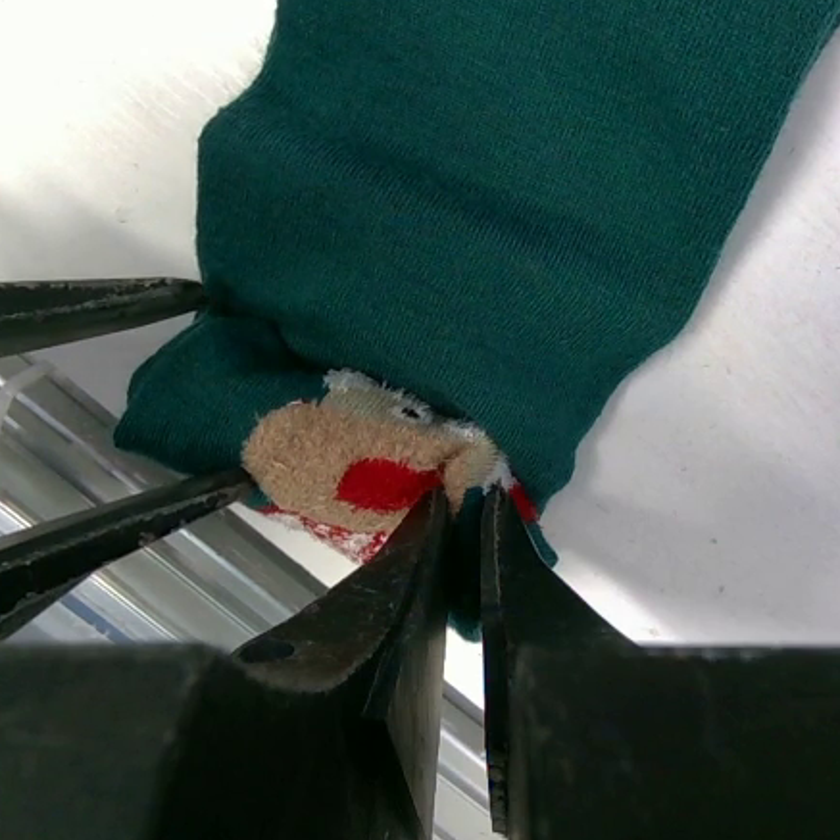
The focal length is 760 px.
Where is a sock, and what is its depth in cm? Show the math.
Location: (485, 162)
Edges: (254, 82), (698, 293)
Span in pixels = √((698 − 254)² + (293 − 82)²) = 492 px
Physical span ≈ 8.4 cm
Distance from the camera = focal length × physical span ÷ span in pixels = 760 × 8.4 ÷ 492 = 13.0 cm
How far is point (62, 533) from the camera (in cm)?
11.7
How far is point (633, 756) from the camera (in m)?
0.031
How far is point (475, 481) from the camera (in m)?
0.138
